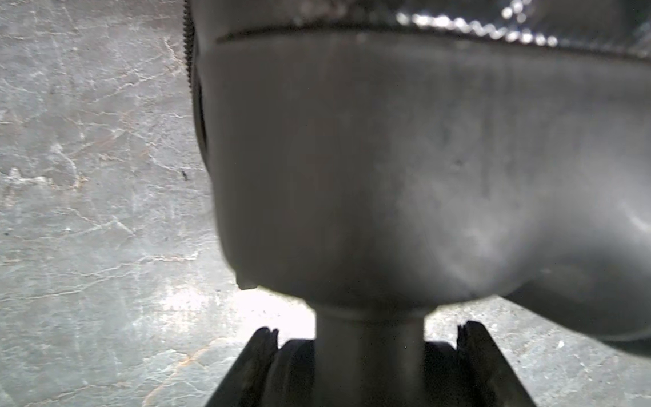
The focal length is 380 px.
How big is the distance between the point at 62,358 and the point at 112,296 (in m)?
0.04

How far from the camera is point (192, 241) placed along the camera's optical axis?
0.27 metres

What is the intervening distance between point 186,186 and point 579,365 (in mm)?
368

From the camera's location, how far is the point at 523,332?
0.34m

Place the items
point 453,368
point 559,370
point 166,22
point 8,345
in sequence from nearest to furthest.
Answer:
point 453,368 < point 166,22 < point 8,345 < point 559,370

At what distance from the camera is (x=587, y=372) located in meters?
0.36

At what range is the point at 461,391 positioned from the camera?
75 millimetres

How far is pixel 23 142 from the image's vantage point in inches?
9.70

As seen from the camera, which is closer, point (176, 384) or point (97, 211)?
point (97, 211)

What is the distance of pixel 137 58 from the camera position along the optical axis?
24.5 cm

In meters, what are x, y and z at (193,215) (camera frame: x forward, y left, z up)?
(0.271, 0.086, -0.005)

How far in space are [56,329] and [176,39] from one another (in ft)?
0.61

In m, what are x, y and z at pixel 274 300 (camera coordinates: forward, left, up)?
(0.291, 0.034, -0.062)

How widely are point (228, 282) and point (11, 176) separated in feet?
0.46

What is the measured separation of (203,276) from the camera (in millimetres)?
281

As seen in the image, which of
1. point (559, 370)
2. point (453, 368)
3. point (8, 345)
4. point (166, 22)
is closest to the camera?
point (453, 368)

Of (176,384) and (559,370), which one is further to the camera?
(559,370)

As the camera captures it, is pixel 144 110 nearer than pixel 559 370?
Yes

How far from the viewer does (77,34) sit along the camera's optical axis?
23.8 cm

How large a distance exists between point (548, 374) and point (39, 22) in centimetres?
45.8

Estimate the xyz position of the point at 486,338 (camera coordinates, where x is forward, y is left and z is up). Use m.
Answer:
(0.087, -0.036, -0.027)

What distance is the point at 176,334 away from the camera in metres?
0.29

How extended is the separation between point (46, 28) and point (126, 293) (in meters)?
0.16
